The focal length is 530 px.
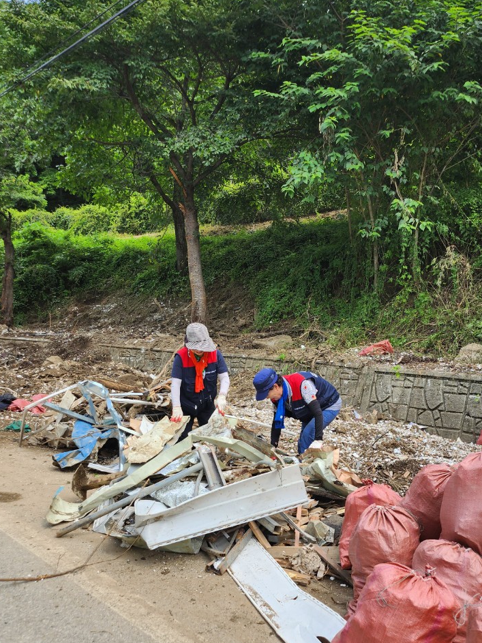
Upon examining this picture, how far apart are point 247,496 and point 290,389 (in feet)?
5.07

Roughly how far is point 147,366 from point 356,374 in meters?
4.85

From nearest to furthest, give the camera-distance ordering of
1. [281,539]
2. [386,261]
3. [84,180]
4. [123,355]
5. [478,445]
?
[281,539]
[478,445]
[386,261]
[123,355]
[84,180]

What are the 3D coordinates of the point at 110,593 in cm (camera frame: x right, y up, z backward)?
(-77, -161, -306)

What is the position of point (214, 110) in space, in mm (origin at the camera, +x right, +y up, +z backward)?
(-554, 4504, -11839)

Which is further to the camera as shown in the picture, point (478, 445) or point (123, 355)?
point (123, 355)

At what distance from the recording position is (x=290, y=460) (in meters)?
3.94

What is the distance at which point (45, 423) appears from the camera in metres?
6.77

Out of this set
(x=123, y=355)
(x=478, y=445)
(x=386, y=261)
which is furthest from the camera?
(x=123, y=355)

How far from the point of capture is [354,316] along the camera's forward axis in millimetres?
9669

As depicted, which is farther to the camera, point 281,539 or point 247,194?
point 247,194

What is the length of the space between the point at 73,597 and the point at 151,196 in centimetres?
1356

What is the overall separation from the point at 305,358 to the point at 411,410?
2.12 m

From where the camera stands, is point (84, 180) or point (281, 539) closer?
point (281, 539)

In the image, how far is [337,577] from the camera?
3.18 meters

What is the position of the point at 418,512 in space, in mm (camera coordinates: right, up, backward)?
(1028, -1103, -2951)

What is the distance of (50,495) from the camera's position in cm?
478

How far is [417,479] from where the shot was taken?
3.05 metres

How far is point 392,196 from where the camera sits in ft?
30.3

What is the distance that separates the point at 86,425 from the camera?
5.81 m

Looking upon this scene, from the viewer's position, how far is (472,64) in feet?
27.2

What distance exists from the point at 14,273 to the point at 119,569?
15.4 meters

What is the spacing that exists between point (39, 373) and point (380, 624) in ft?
29.5
